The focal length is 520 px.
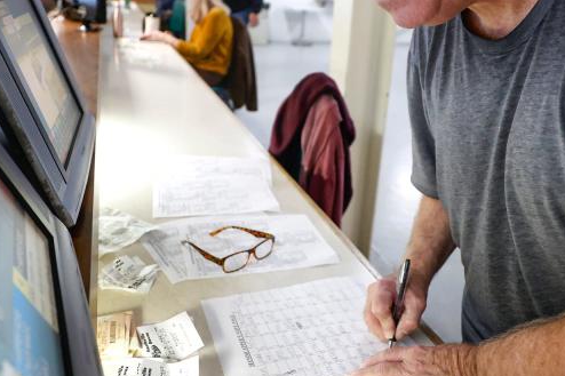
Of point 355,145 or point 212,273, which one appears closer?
point 212,273

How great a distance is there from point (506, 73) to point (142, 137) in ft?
4.27

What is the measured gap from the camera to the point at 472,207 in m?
0.97

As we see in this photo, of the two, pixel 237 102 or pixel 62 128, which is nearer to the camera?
pixel 62 128

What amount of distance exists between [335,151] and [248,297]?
1044 millimetres

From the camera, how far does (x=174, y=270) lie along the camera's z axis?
41.0 inches

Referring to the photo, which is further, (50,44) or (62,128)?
(50,44)

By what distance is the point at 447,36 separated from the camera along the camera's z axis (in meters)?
0.95

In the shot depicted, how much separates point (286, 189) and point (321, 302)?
532 millimetres

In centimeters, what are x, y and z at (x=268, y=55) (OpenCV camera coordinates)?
(-25, -246, 949)

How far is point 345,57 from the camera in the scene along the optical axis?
9.70ft

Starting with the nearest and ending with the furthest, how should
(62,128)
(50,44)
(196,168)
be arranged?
(62,128), (50,44), (196,168)

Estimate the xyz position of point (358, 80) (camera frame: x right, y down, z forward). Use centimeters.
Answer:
(45, -63, 299)

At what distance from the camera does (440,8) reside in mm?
776

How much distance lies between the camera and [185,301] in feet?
3.15

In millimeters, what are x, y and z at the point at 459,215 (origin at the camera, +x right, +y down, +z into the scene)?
(343, 51, 1010)

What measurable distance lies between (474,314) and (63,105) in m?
0.99

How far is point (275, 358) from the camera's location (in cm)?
84

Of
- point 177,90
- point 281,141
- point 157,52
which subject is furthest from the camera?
point 157,52

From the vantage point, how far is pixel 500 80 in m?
0.83

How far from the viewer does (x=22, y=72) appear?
0.86 m

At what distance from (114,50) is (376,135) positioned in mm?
1935

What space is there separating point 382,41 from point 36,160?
101 inches
